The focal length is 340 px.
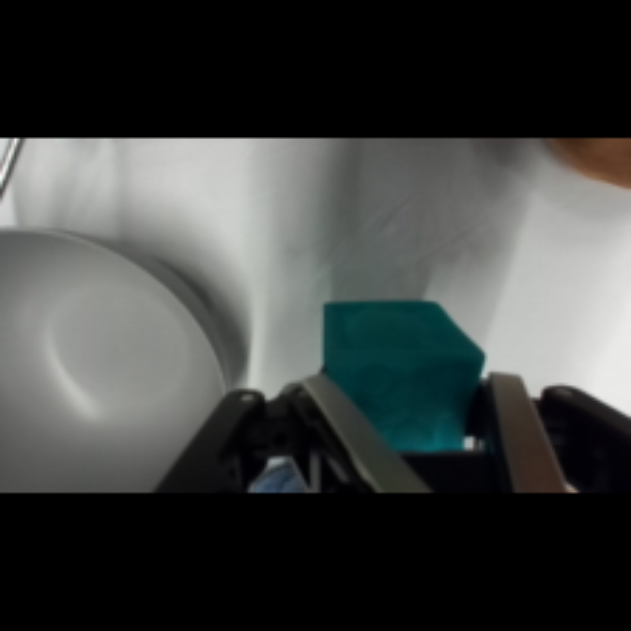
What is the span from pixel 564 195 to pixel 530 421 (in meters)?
0.173

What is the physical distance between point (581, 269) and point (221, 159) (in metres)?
0.229

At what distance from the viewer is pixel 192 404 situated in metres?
0.238

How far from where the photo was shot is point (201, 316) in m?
0.176

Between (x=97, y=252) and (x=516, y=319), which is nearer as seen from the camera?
(x=97, y=252)

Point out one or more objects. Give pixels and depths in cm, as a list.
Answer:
- blue cube (398, 373): 11.8 cm
- grey bowl (100, 373): 23.6 cm

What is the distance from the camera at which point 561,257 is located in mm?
211

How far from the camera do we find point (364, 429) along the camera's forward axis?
0.087m

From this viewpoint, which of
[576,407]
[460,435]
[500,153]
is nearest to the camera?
[576,407]

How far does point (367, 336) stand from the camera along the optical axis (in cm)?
13.1

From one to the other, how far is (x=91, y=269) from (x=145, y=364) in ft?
0.231

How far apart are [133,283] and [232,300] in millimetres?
62

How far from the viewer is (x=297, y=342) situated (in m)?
0.230

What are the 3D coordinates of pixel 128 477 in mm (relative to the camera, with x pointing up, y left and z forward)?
(-106, 127, 229)

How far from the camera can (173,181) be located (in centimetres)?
19.8

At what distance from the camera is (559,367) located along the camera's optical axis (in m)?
0.235

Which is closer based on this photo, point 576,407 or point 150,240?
point 576,407

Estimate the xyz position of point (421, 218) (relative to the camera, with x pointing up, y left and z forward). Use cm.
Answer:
(6.1, -6.2, 20.4)
